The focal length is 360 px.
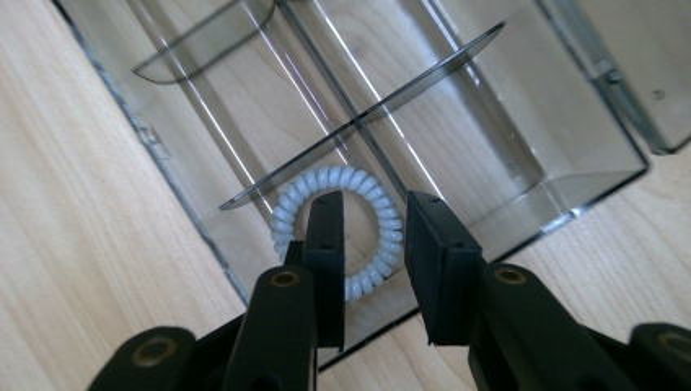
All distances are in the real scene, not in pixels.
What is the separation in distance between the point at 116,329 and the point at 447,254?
15.7 cm

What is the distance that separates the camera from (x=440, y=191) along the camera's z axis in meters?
0.148

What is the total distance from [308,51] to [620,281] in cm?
16.1

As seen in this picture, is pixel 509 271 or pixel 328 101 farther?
pixel 328 101

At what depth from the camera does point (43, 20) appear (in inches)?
6.04

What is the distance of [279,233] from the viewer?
0.460 feet

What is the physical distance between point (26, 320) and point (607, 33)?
27.8cm

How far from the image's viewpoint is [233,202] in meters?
0.128

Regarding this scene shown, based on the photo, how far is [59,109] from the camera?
155mm

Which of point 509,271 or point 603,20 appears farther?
point 603,20

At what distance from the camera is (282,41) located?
148mm

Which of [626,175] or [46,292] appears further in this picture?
[46,292]

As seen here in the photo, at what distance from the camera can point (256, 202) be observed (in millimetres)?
151

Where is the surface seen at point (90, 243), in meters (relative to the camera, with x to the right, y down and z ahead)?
(-0.113, 0.022, 0.156)

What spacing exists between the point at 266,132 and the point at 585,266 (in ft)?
0.475

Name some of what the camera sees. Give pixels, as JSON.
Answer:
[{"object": "spiral hair tie", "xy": [385, 227]}, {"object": "clear divided box", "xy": [563, 175]}]

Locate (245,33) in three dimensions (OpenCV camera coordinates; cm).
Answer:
(-4.1, -6.6, 14.4)

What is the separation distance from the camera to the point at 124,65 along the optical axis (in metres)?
0.152
